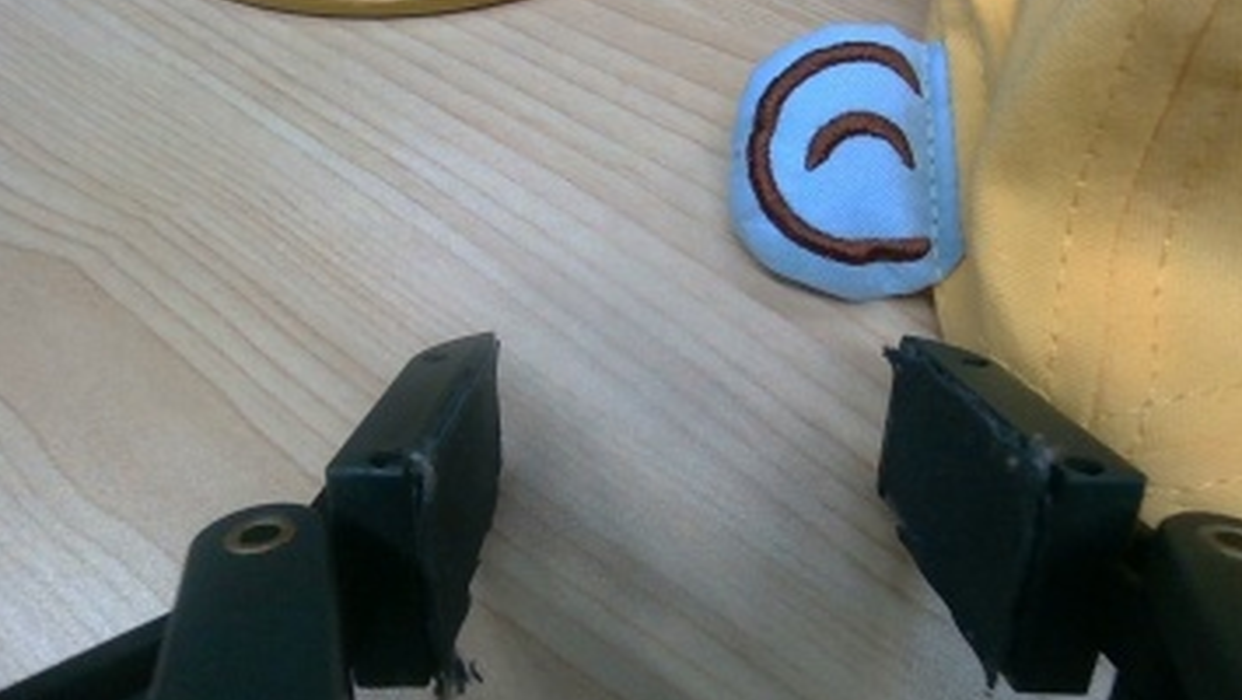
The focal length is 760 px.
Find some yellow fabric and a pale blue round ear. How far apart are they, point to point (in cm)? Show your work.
Yellow fabric: at (1156, 57), depth ~ 8.1 cm
Pale blue round ear: at (844, 138), depth ~ 11.6 cm
Gap across the image ~ 2.3 cm
Depth gap = 11.6 - 8.1 = 3.5 cm
Straight-line distance = sqrt(gap across the image**2 + depth gap**2) = sqrt(2.3**2 + 3.5**2) = 4.2 cm
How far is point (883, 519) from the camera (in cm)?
10.6
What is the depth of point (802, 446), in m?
0.112
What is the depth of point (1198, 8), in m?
0.076
